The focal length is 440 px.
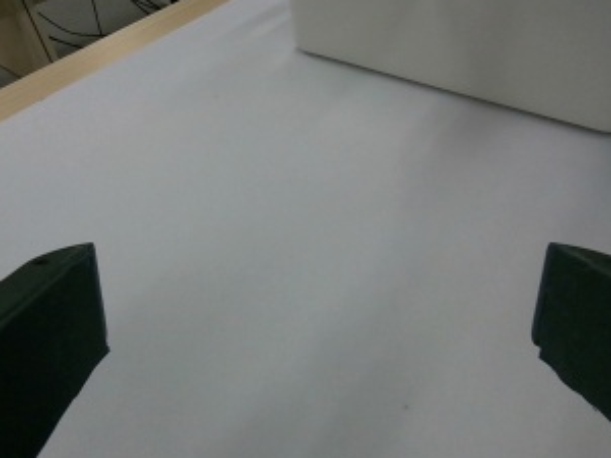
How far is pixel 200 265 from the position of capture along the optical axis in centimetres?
23.8

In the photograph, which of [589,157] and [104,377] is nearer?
[104,377]

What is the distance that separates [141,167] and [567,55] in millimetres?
278

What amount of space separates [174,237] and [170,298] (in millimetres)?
42

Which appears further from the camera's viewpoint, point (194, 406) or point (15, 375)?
point (194, 406)

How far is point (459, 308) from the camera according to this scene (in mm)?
219

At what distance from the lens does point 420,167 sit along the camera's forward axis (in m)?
0.29

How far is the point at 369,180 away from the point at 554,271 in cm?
19.4

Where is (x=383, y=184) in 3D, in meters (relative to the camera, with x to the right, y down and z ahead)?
(0.049, -0.028, 0.279)

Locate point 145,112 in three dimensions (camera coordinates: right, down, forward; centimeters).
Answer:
(-12.5, -9.1, 33.9)

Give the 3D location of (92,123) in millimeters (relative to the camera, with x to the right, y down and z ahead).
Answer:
(-165, -82, 332)

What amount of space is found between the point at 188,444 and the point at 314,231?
127mm

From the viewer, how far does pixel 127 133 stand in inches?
12.68

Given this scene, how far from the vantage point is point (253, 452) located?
175 millimetres

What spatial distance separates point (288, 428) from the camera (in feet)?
0.60

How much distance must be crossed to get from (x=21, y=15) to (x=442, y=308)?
1.74 metres

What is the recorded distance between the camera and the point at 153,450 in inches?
6.92

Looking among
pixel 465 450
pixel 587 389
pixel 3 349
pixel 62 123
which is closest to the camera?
pixel 3 349

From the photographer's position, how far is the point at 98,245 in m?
0.25

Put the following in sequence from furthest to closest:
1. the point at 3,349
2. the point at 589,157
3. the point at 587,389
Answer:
the point at 589,157
the point at 587,389
the point at 3,349

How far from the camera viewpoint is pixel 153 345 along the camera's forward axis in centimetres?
20.7

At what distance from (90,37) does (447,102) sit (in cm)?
199.8

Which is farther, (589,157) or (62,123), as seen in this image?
(62,123)
